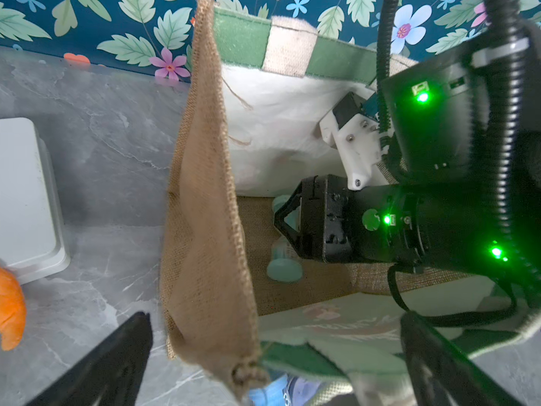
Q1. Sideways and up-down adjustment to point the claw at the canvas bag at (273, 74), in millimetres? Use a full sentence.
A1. The sideways and vertical offset from the gripper's axis to the canvas bag at (273, 74) is 5 mm to the left and 67 mm up.

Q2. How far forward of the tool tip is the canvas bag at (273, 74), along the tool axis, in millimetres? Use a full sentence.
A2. Ignoring sideways offset, the canvas bag at (273, 74) is ahead of the fingertips along the tool axis by 150 mm.

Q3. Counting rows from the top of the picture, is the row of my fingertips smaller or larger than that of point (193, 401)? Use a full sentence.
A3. The row number is smaller for the fingertips.

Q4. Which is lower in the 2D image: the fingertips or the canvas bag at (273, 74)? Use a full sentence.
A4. In the 2D image, the fingertips appear lower than the canvas bag at (273, 74).

